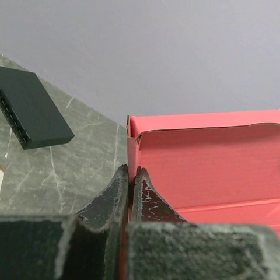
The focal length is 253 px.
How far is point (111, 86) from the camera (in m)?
0.620
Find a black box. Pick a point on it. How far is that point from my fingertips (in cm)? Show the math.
Where the fingertips would meet: at (135, 171), depth ≈ 14.9 cm
Black box: at (26, 106), depth ≈ 42.4 cm
Ahead = object depth - fingertip depth = 42.4 - 14.9 = 27.5 cm
Right of the fingertips ≈ -19.6 cm
Down from the fingertips ≈ -7.7 cm
Total distance = √(ahead² + right² + down²) = √(27.5² + (-19.6)² + (-7.7)²) = 34.6 cm
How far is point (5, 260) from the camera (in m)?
0.031
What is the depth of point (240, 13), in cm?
55.8
